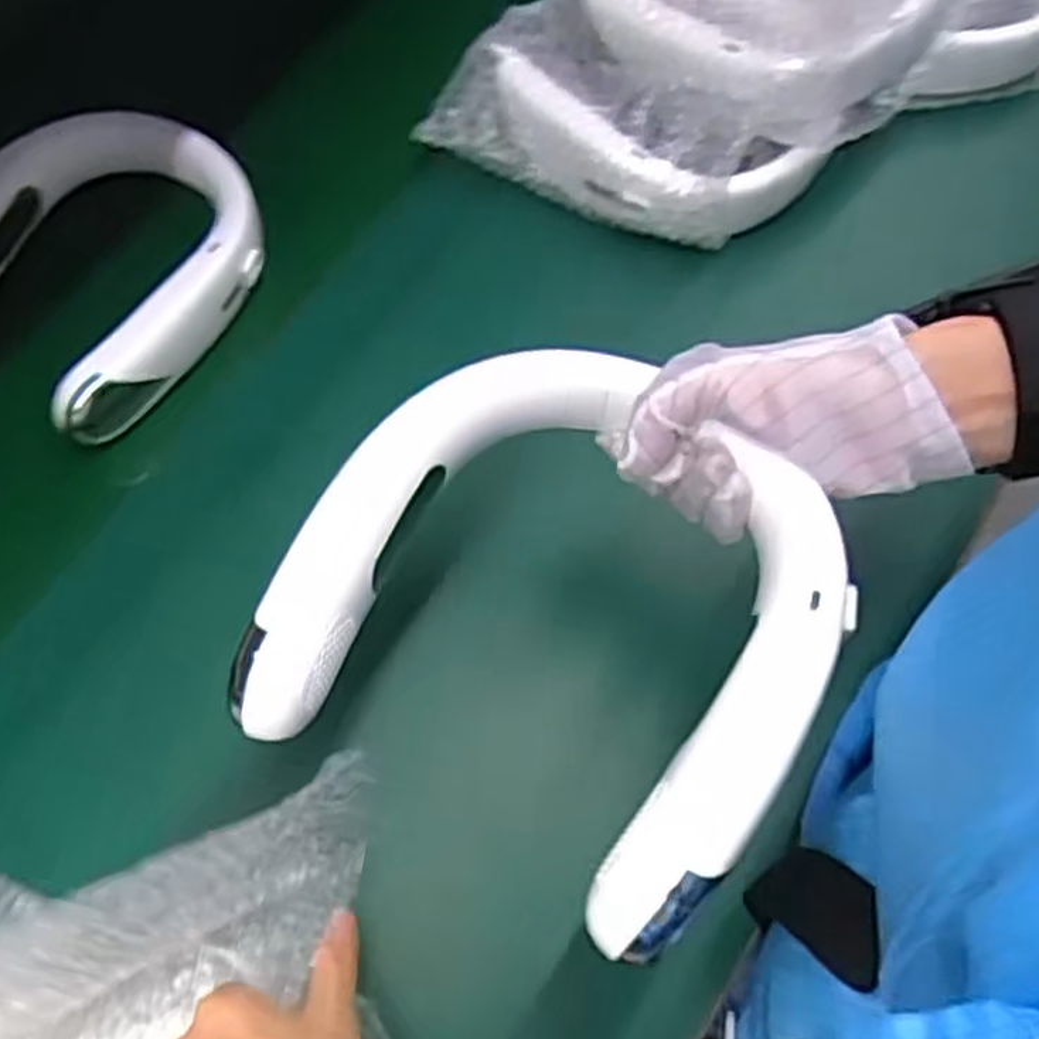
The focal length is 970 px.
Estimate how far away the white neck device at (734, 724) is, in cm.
35.0
